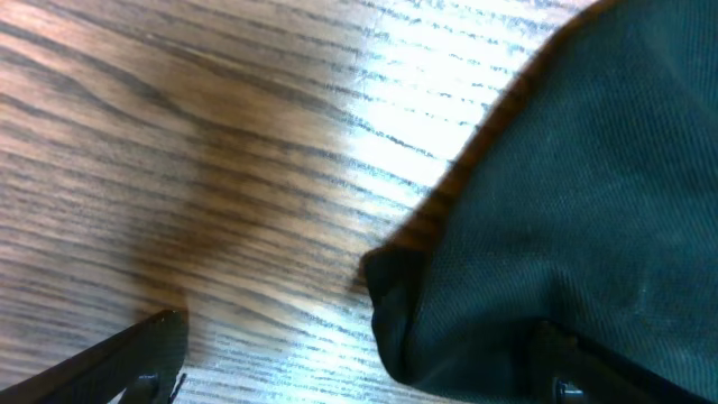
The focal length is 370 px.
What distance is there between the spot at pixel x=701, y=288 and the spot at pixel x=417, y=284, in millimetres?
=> About 80 millimetres.
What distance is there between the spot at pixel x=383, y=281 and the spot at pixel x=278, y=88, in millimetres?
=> About 57 millimetres.
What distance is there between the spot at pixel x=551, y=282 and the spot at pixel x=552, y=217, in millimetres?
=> About 17 millimetres.
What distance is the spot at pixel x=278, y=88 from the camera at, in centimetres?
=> About 8.9 centimetres.
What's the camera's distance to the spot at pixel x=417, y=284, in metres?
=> About 0.095 metres.
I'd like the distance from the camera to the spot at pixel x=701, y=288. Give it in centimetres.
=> About 10.0 centimetres.
